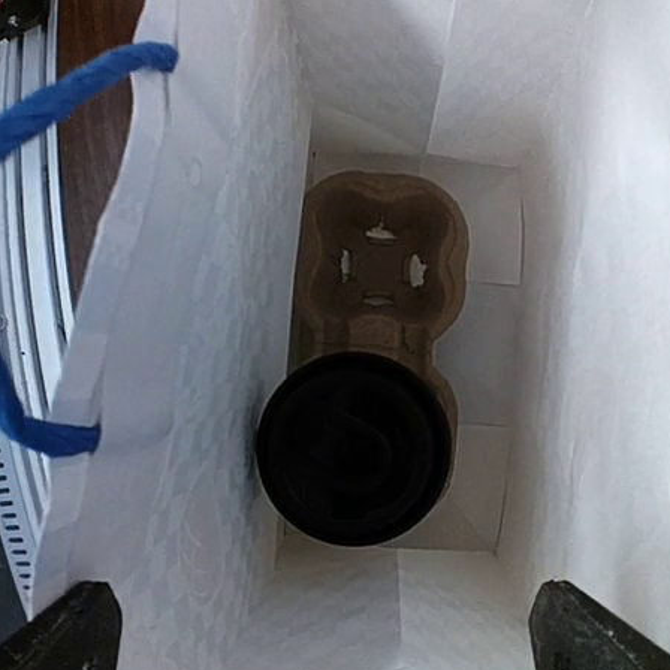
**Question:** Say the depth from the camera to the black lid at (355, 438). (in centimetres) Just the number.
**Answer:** 22

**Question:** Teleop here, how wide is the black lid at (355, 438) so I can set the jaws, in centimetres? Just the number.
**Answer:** 8

